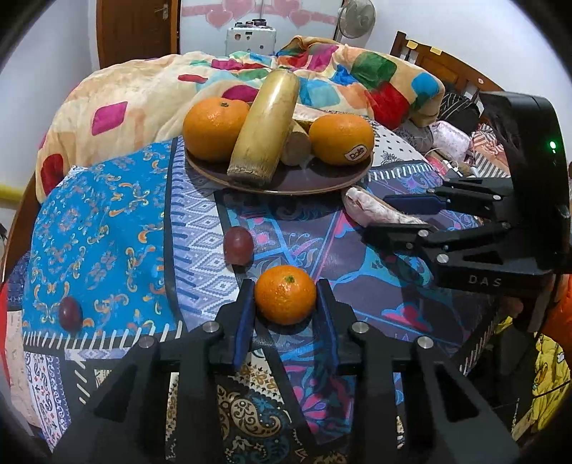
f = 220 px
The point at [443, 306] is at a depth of 129 millimetres.
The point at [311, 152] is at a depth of 195 millimetres.
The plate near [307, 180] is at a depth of 186 millimetres.
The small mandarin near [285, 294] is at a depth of 102 millimetres.
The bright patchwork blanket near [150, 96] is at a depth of 343 millimetres.
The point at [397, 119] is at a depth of 513 millimetres.
